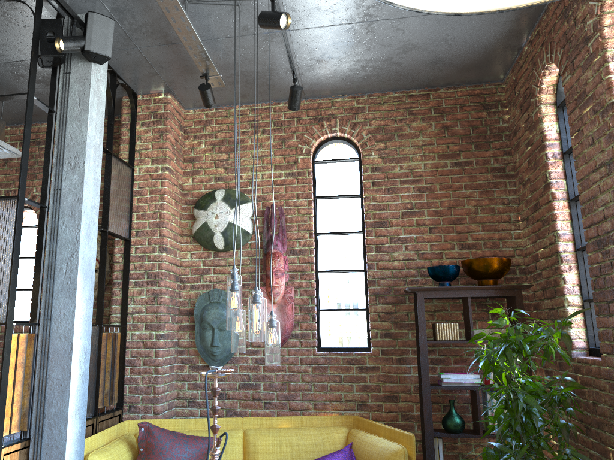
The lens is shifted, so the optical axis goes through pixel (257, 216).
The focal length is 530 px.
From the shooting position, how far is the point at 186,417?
4.16 m

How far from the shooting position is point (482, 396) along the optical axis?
365 centimetres

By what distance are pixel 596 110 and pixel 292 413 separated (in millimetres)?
2826

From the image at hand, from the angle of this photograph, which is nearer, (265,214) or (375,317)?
(375,317)

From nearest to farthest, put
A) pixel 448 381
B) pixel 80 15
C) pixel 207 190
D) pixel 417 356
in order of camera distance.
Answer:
pixel 80 15, pixel 448 381, pixel 417 356, pixel 207 190

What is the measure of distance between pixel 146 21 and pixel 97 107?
65 centimetres

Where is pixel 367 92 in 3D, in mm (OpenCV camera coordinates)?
(925, -1036, 4416)

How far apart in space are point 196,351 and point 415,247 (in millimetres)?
1915

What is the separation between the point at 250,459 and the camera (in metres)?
3.61

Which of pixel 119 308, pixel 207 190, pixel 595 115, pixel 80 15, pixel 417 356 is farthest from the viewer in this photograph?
pixel 207 190

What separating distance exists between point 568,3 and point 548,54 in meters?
0.36

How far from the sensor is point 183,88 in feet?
14.2

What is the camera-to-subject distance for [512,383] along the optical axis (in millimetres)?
2643

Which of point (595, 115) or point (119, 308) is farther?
point (119, 308)

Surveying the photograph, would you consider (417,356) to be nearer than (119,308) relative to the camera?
Yes

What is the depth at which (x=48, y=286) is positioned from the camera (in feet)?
9.68

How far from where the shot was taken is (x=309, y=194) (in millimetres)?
4338

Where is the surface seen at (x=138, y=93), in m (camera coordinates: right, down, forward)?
(-0.99, -1.02, 4.41)

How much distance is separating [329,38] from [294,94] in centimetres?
44

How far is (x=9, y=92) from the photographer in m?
4.37

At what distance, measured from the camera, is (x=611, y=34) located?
2.56 meters

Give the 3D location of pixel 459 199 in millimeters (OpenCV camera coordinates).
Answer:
(1568, -129, 4099)

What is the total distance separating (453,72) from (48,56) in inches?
115
